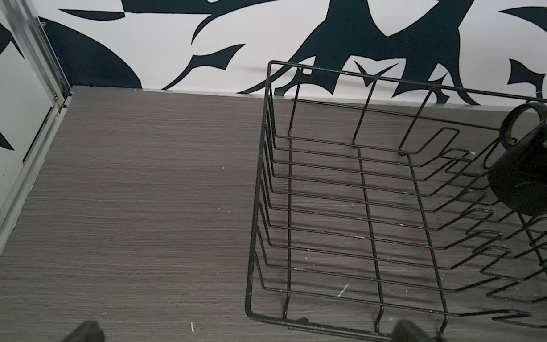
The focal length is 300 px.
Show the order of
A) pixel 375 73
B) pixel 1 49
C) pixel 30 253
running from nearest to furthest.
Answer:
pixel 30 253 < pixel 1 49 < pixel 375 73

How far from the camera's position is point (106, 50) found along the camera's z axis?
0.468 m

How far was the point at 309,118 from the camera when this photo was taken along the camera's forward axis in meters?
0.557

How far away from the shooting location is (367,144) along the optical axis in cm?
54.3

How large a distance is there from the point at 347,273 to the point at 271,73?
34.2 cm

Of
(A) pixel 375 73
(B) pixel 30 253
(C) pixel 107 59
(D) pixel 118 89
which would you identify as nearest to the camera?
(B) pixel 30 253

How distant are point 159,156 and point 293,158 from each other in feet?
0.696

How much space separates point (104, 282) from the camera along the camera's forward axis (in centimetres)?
32.5

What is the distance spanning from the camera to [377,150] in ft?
1.768

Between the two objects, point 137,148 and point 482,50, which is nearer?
point 137,148

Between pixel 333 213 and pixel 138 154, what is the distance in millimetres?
302

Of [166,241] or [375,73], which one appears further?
[375,73]

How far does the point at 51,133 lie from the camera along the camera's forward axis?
0.439m

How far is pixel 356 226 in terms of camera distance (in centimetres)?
43.6

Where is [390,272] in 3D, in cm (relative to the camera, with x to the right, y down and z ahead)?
(14.9, 12.3, 40.5)

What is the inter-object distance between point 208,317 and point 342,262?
18.1 cm

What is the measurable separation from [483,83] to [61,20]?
771 millimetres

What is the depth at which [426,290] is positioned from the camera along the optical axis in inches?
15.78

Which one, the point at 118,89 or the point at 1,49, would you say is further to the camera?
the point at 118,89

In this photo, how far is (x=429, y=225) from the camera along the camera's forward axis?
0.460 meters

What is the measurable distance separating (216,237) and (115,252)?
4.95 inches

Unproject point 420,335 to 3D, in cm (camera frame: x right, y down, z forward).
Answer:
(4.1, 4.4, 9.0)

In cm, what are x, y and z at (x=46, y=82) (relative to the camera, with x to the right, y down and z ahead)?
(-38.2, -13.9, 45.9)
